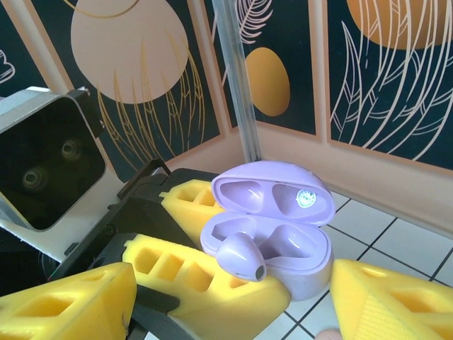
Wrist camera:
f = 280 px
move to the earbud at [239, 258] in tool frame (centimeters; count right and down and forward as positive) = [0.2, -1.2, -0.4]
